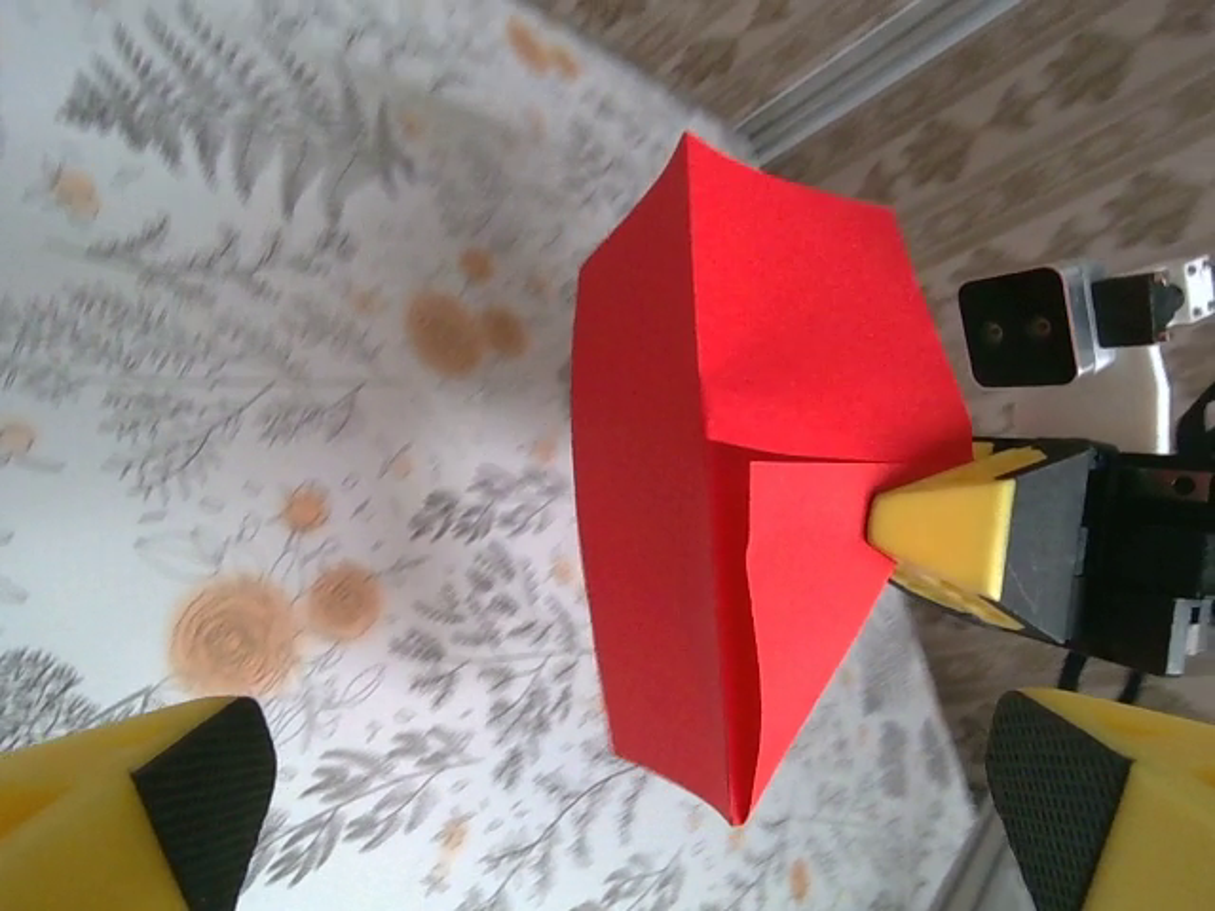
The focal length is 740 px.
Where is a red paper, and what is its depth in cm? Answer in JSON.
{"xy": [762, 380], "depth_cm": 21.1}
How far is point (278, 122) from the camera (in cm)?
32.6
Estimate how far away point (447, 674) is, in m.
0.302
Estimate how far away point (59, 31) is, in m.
0.265
